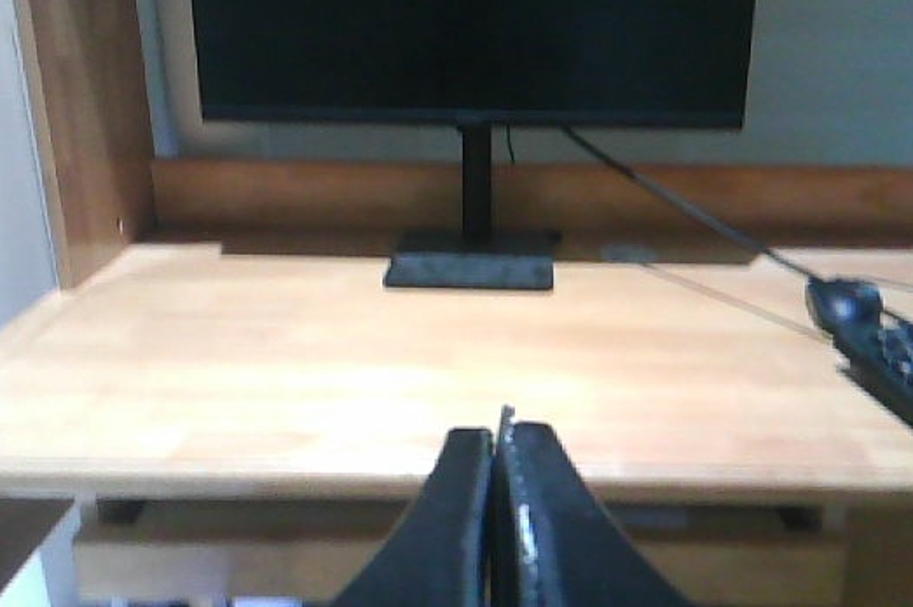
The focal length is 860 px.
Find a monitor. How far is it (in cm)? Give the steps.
Location: (472, 7)
Edge pixels: (199, 84), (746, 84)
Size in the image = 746 − 199 = 547 px
Real size ≈ 53.3 cm
Depth = focal length × real size / size in the image = 860 × 53.3 / 547 = 83.8 cm
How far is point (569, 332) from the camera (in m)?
0.77
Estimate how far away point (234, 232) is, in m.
1.03
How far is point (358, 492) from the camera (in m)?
0.57
